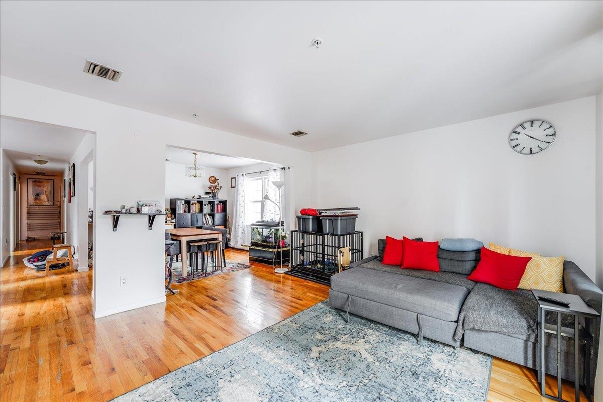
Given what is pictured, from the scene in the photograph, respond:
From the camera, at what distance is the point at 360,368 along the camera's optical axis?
200cm

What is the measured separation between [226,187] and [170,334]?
587 centimetres

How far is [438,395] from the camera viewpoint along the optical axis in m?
1.72

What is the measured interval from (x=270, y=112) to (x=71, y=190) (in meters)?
5.52

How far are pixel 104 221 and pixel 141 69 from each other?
5.70ft

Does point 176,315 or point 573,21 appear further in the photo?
point 176,315

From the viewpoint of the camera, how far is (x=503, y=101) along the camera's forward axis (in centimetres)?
280

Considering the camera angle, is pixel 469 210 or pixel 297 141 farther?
pixel 297 141

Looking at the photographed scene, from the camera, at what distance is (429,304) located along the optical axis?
2350 mm

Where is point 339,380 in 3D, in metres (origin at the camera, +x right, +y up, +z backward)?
(0.28, -1.30, -1.86)

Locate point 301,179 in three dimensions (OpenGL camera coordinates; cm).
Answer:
(-1, 45, -524)

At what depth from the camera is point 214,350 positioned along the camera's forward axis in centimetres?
222

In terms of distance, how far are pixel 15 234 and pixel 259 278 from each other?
8044 mm

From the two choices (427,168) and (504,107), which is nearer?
(504,107)

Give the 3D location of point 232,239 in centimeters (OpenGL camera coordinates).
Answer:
(-199, -112, -736)

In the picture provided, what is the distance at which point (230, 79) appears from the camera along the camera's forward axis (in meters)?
2.31

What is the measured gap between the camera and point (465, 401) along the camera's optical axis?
1.66m

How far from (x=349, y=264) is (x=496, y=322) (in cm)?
195

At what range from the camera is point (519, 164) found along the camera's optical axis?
10.2ft

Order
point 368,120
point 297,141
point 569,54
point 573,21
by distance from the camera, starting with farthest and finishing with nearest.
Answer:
point 297,141, point 368,120, point 569,54, point 573,21

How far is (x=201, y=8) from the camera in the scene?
1.47m

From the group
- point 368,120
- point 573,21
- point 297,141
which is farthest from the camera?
point 297,141

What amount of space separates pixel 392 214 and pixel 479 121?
68.2 inches
